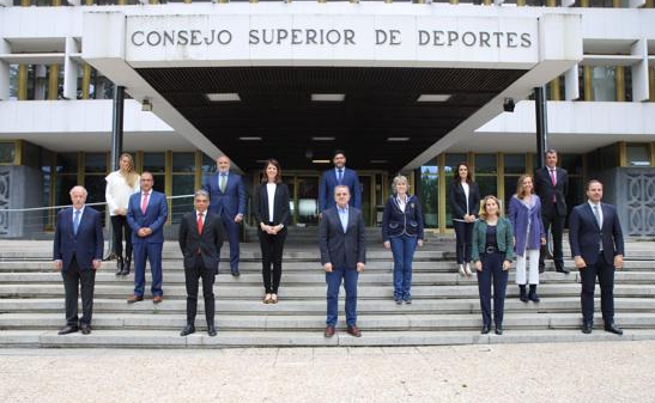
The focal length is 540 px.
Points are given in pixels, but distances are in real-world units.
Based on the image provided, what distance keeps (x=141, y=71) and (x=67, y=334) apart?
4.01 meters

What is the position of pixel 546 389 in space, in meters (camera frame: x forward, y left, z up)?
(4.69, -1.88, -1.61)

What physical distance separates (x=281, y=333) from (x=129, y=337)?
5.95 ft

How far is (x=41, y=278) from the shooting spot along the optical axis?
8106 millimetres

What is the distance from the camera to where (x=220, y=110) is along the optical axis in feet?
35.2

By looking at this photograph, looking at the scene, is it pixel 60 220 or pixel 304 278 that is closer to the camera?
pixel 60 220

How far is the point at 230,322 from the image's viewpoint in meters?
6.75

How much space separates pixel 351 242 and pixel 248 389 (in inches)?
90.5

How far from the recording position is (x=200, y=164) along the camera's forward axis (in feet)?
75.4

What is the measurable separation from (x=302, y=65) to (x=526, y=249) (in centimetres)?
409

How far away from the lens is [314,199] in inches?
910

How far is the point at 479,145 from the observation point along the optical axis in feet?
72.6

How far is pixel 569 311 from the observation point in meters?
7.41

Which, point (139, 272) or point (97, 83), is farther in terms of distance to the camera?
point (97, 83)

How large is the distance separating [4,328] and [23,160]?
53.6ft

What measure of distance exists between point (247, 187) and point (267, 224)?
521 inches

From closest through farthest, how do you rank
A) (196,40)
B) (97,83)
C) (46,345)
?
1. (46,345)
2. (196,40)
3. (97,83)

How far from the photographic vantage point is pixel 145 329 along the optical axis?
677 cm

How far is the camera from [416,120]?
38.4ft

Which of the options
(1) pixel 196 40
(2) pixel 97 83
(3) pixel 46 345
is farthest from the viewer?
(2) pixel 97 83

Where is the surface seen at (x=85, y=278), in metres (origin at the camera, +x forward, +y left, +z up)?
(6.48, 2.92, -0.92)

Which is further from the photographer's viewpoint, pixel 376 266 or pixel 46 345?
pixel 376 266

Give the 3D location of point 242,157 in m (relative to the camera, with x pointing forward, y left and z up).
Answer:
(17.18, 2.70, 1.41)
